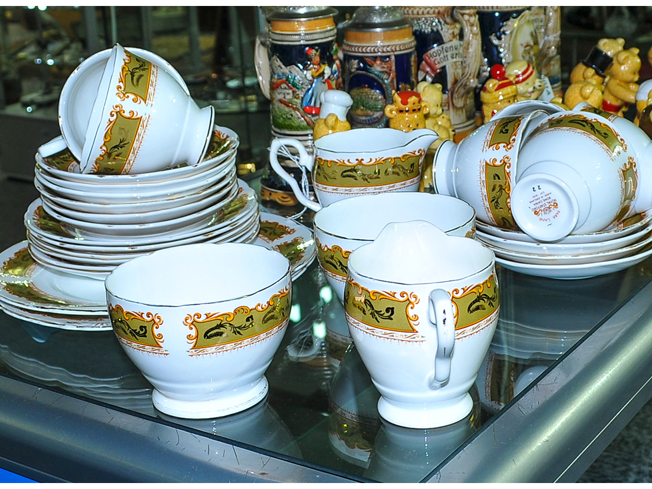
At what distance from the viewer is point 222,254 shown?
0.73 metres

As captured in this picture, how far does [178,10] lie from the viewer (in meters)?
3.10

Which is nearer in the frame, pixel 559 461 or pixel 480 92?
pixel 559 461

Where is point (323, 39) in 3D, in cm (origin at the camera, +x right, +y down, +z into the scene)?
(0, -28, 114)

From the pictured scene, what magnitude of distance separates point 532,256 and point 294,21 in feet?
1.63

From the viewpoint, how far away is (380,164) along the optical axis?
0.91 metres

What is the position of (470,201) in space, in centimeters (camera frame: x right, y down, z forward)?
(15, -5, 87)

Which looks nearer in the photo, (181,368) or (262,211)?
(181,368)

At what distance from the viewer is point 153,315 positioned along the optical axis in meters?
0.59

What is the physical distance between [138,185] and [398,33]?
52 cm

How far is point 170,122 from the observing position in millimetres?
822

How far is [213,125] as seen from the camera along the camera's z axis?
33.9 inches

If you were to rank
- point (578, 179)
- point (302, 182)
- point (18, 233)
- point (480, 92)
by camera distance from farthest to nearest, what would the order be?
point (18, 233)
point (480, 92)
point (302, 182)
point (578, 179)

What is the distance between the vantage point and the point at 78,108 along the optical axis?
823 millimetres

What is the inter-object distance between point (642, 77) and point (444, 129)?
125 centimetres

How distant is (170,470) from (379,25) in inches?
29.4

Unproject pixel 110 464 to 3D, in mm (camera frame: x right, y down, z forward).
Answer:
(-160, 163, 619)

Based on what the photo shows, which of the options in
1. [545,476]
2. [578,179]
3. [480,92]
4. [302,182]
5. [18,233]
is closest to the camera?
[545,476]

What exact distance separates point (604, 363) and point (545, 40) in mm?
823

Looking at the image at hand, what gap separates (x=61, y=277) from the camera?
0.87 metres

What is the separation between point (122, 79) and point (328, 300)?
0.29 metres

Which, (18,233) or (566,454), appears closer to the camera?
(566,454)

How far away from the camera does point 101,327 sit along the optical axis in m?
0.77
